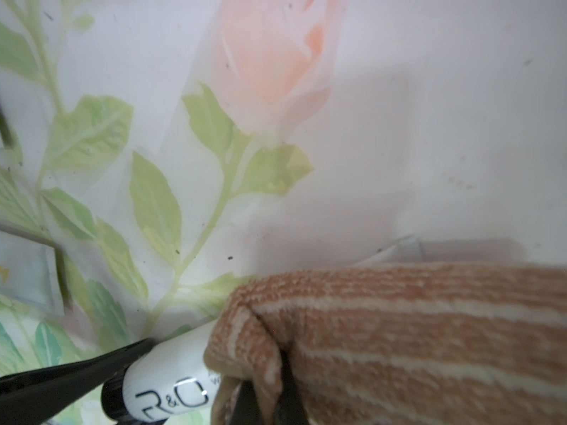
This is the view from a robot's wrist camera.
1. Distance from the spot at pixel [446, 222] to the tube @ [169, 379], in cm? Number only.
13.1
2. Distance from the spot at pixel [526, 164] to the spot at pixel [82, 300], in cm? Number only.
21.7
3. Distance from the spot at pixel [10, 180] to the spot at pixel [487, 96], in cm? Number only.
21.6
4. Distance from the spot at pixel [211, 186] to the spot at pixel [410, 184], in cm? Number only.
7.3
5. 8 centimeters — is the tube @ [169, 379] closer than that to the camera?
No.
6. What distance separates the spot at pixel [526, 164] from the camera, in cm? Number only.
7.3
